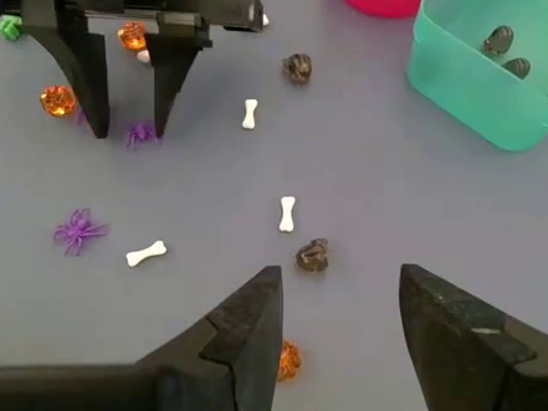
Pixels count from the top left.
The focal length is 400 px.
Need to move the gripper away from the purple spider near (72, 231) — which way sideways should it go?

Right.

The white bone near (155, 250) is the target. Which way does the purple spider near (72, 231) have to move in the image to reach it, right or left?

Right.

